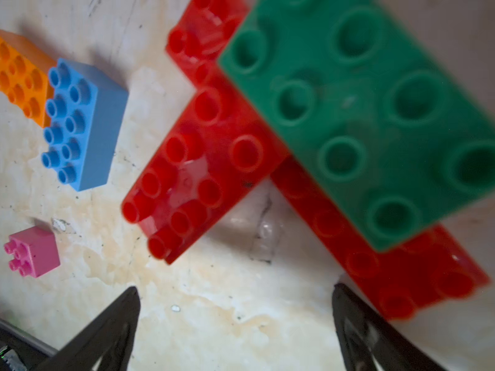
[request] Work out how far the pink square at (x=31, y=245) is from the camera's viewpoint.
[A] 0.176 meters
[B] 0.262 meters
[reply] A
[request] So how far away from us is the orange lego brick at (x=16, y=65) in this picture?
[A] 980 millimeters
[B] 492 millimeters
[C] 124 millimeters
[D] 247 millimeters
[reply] C
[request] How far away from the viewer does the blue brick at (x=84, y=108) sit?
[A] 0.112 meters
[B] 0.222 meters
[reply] A
